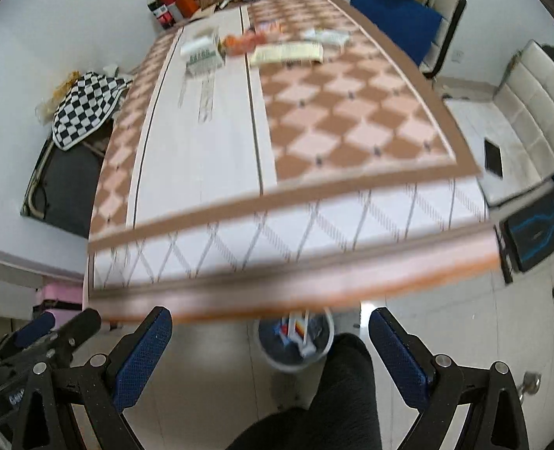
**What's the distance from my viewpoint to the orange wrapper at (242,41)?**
420 mm

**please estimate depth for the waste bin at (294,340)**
721 mm

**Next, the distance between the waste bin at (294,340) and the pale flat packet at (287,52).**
800 mm

